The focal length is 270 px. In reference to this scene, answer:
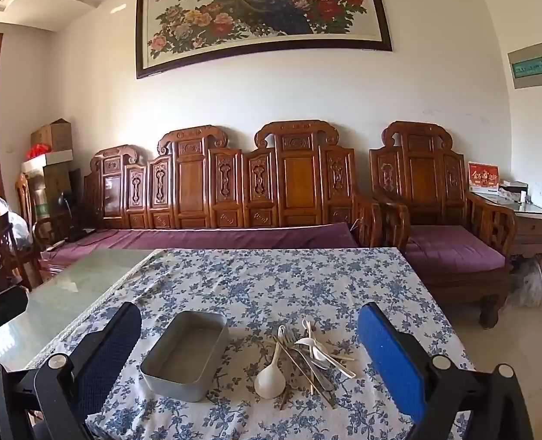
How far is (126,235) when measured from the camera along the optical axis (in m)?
1.644

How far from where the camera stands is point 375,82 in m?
1.471

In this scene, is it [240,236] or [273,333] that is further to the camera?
[240,236]

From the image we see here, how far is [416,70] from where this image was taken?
54.75 inches

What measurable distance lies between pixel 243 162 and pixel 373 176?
826mm

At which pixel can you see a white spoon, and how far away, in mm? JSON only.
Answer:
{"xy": [270, 378], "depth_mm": 402}

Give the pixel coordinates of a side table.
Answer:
(527, 216)

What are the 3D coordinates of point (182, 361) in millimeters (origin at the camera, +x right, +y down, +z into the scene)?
(-179, 290, 470)

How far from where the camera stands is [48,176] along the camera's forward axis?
155.5cm

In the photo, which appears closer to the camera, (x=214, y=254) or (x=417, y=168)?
(x=214, y=254)

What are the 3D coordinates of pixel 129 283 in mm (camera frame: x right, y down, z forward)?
(-473, 211, 790)

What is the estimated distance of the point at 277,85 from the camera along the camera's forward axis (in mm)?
1572

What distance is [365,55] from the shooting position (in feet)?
4.677

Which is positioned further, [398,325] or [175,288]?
[175,288]

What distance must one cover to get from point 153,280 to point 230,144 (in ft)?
3.778

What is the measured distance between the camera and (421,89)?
1.423 metres

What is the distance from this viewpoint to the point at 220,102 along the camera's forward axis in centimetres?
164.5

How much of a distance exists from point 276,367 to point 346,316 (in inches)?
9.52

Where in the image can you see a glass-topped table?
(78, 286)

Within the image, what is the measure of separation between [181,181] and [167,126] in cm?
43.4

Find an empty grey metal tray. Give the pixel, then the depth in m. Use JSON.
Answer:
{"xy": [186, 355], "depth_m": 0.487}
